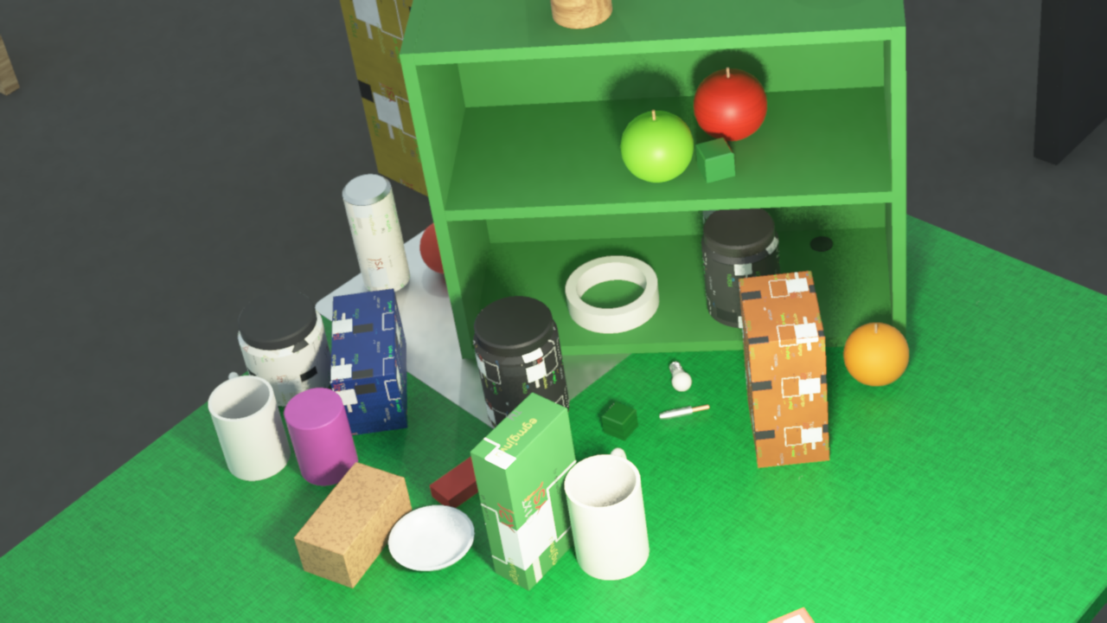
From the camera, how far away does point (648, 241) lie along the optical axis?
2.14m

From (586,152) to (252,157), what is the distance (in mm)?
2138

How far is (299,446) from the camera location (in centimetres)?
190.0

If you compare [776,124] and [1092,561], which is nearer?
[1092,561]

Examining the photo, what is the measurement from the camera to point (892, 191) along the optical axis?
6.081 feet

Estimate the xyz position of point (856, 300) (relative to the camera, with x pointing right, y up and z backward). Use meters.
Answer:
(0.319, 0.011, -2.023)

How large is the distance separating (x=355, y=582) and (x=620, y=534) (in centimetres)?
26.4

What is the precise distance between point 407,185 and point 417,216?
0.320 ft

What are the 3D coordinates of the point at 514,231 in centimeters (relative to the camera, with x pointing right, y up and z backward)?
(-4.4, 9.0, -215.7)

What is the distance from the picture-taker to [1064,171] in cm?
363.2

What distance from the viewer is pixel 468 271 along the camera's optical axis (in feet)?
6.67

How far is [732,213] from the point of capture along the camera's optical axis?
1.98 metres

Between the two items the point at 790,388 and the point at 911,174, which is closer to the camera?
the point at 790,388

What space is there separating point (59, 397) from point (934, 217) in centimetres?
164.2

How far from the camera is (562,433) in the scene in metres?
1.74

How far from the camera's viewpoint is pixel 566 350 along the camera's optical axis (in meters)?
2.03

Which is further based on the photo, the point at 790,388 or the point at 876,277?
the point at 876,277
